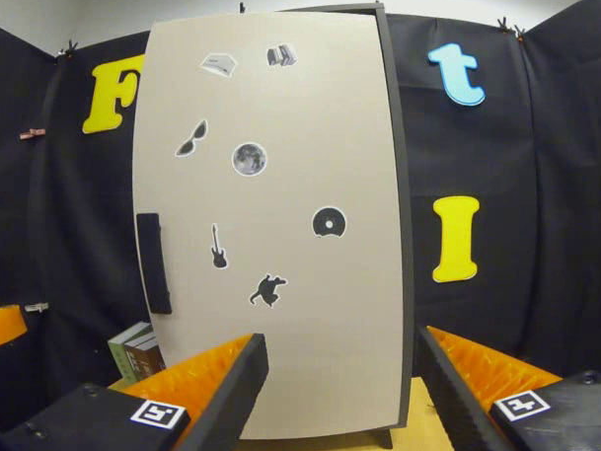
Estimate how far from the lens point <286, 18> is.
roughly 35.7 cm
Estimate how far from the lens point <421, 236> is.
roughly 92.3 cm
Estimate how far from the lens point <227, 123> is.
roughly 35.9 cm
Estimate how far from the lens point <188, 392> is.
roughly 10.1 cm
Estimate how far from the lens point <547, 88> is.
roughly 77.5 cm
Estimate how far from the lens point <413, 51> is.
roughly 85.8 cm
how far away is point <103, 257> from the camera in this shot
roughly 81.6 cm
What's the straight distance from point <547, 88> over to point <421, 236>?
roughly 78.4 cm
